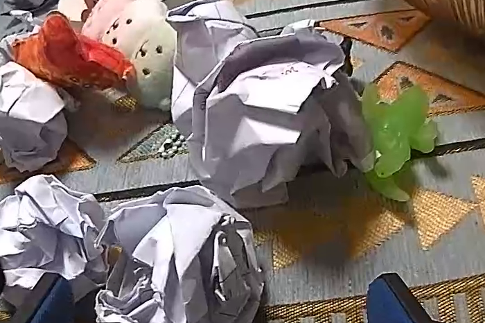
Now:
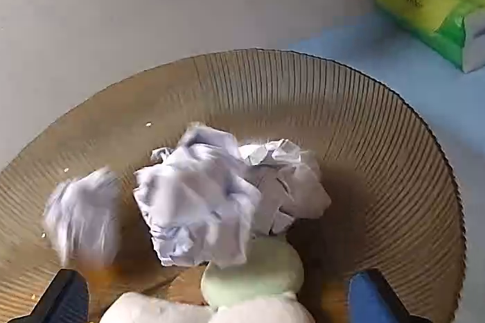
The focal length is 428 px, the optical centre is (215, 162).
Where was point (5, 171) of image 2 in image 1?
out of view
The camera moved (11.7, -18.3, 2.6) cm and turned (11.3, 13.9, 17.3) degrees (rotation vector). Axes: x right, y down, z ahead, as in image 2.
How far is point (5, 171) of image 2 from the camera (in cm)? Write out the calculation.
Same point in image 1: out of view, so can't triangulate
Estimated depth ≈ 26.0 cm
